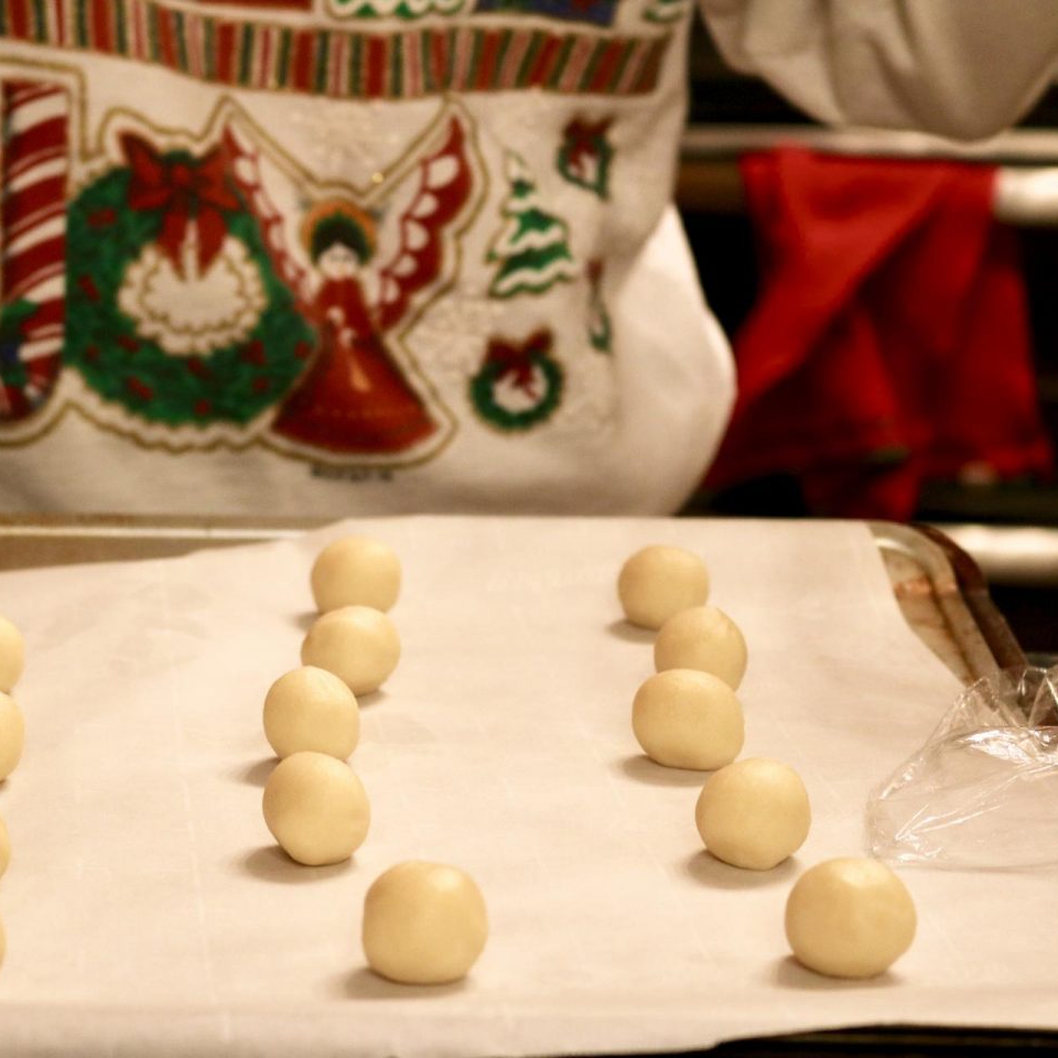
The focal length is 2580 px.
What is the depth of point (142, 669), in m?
0.87
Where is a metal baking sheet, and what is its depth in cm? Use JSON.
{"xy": [79, 541], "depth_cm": 94.3}
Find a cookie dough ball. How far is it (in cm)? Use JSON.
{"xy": [849, 917], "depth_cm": 71.9}
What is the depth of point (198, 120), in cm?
96.4
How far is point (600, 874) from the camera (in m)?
0.77
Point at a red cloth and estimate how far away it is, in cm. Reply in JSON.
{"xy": [880, 333], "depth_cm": 129.4}
